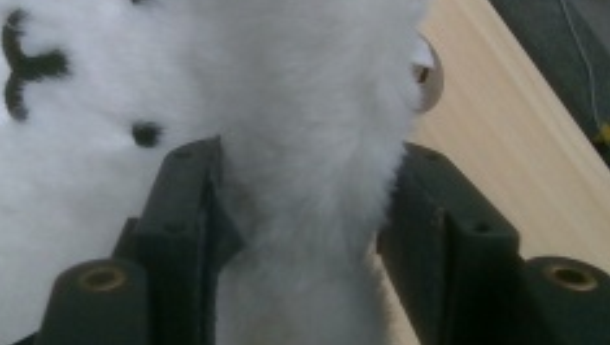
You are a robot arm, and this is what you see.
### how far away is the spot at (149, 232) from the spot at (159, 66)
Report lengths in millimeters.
Just about 44 mm.

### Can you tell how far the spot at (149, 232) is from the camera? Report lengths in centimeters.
It's roughly 7.0 cm from the lens.

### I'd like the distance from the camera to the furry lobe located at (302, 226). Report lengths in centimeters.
It's 10.4 cm away.

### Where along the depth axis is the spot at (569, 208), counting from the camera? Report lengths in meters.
I'd say 0.349 m.

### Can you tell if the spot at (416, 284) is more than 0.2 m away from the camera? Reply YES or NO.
NO

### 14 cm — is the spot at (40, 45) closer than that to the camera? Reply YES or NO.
YES

